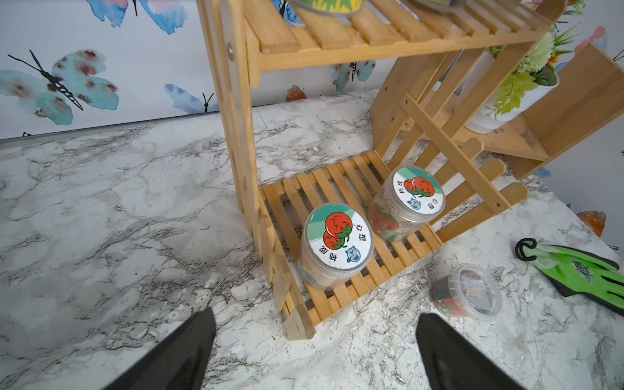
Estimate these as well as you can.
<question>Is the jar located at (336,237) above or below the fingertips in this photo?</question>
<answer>In the photo, the jar located at (336,237) is above the fingertips.</answer>
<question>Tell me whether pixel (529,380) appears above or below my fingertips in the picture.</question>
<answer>Pixel (529,380) appears below the fingertips in the picture.</answer>
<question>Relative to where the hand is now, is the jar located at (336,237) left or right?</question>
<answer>From what I can see, right.</answer>
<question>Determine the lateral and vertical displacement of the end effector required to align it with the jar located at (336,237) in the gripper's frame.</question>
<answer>Move the gripper 1.0 inches to the right and 2.4 inches down.</answer>
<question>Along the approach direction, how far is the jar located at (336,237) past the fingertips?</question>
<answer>About 5.5 inches, forward only.</answer>
